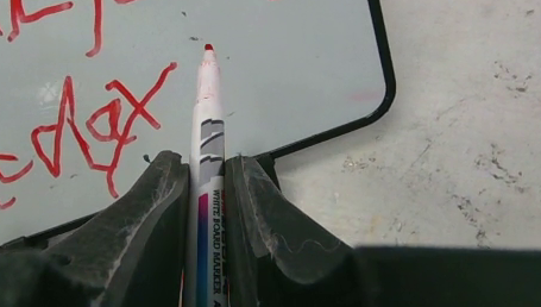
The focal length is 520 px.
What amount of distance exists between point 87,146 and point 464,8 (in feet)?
0.80

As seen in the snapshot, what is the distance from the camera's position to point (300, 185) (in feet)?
1.01

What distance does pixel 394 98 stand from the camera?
31.7cm

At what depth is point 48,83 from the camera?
242mm

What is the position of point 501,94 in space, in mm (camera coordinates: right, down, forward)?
(133, -35, 311)

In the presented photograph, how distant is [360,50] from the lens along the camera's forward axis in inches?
10.53

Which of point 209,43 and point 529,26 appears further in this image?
point 529,26

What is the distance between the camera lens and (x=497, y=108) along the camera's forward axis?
30.9 centimetres

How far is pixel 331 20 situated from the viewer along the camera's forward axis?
255 millimetres

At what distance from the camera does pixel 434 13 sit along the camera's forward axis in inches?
13.12

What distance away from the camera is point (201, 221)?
0.400 ft

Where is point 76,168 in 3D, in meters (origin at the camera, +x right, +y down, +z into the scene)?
(-0.104, 0.008, 0.271)

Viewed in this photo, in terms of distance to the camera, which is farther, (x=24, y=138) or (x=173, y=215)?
(x=24, y=138)

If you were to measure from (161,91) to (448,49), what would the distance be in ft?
0.59

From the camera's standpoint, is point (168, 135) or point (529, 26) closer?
point (168, 135)

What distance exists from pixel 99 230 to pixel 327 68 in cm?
20.0

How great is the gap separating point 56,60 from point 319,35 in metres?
0.13

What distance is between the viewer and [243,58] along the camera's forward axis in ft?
0.84

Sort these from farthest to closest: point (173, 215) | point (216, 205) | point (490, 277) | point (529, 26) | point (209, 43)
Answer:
point (529, 26) → point (209, 43) → point (216, 205) → point (173, 215) → point (490, 277)

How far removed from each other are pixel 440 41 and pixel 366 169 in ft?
0.32

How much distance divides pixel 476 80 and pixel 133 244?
28.1cm

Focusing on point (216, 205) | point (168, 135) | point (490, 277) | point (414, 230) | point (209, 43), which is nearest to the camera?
point (490, 277)

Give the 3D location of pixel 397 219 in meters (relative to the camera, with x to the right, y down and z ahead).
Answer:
(0.068, 0.035, 0.295)
